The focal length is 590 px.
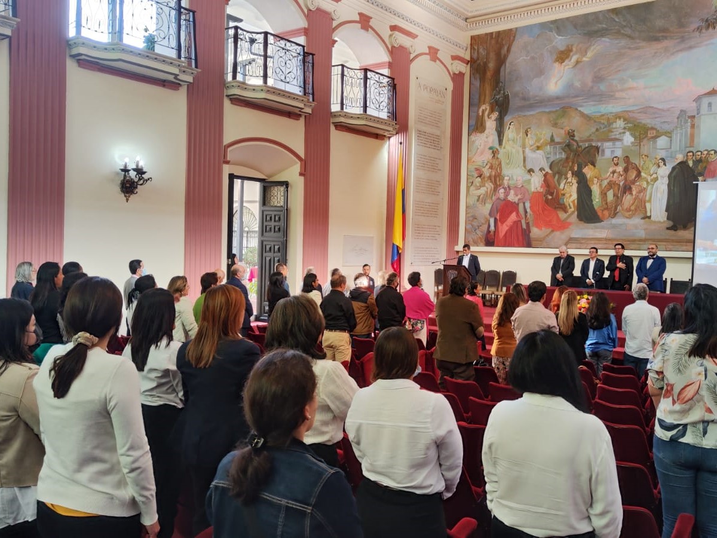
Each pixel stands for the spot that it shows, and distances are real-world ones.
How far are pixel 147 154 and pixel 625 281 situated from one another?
8.38 meters

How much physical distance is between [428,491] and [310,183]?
31.4ft

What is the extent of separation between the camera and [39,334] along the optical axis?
4.20 m

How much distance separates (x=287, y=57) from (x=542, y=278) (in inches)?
285

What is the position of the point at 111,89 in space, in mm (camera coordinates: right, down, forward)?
(-3405, -2471, 8305)

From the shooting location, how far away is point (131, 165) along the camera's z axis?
8.54 metres

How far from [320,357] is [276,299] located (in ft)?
13.7

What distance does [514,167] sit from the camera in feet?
44.8

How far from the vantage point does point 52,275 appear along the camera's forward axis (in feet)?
14.5

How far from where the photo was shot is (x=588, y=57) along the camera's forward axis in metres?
12.8

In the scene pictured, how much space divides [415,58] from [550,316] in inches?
386

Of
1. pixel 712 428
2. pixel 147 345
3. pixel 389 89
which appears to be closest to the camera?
pixel 712 428

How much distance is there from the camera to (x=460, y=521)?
2.12 meters

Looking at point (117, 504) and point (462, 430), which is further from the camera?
point (462, 430)

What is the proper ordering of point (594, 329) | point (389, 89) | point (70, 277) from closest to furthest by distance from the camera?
point (70, 277) < point (594, 329) < point (389, 89)

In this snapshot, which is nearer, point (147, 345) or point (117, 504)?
point (117, 504)

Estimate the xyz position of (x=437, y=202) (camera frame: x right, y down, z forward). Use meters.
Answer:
(1.90, -1.58, 14.12)

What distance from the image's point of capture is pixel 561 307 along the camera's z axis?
16.7 feet

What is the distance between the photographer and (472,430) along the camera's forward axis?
3196mm

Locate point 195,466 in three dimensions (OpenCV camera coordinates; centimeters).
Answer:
(-66, 80, 242)

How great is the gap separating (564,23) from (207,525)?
13.5 meters

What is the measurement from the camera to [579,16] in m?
12.9

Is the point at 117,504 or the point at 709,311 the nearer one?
the point at 117,504
